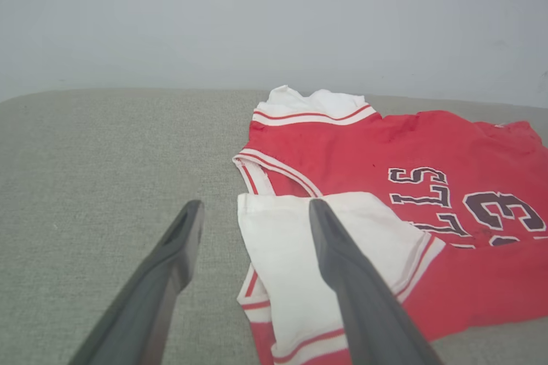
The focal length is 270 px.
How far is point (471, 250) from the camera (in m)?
0.223
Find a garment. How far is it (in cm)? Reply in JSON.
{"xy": [468, 178], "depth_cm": 28.7}
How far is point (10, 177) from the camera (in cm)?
25.2
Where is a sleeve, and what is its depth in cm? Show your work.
Pixel: (521, 281)
Edge pixels: (506, 244), (522, 320)
Size in the image = √((522 − 506)² + (320 − 244)²) = 78 px
True size ≈ 6.5 cm
Distance from the camera = focal length × true size ÷ size in the image = 270 × 6.5 ÷ 78 = 22.5 cm
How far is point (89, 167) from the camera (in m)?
0.264
